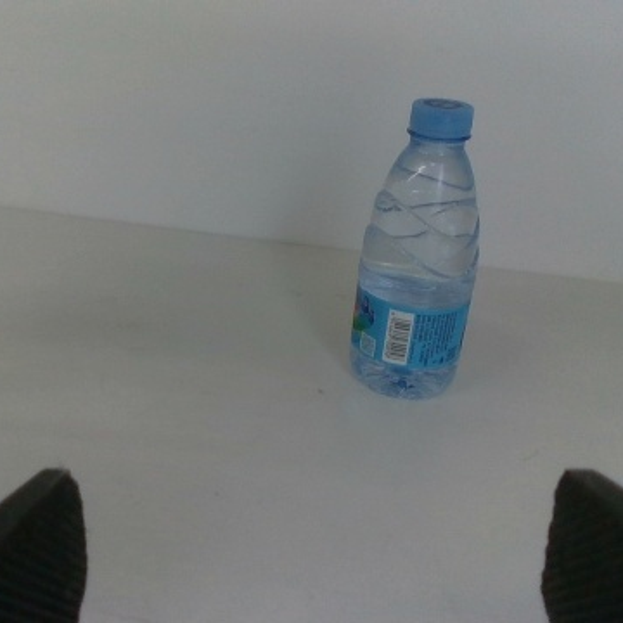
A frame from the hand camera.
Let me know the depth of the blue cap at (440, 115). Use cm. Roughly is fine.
38 centimetres
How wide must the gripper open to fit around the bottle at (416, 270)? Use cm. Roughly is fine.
6 centimetres
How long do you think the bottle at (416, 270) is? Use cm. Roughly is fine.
17 centimetres
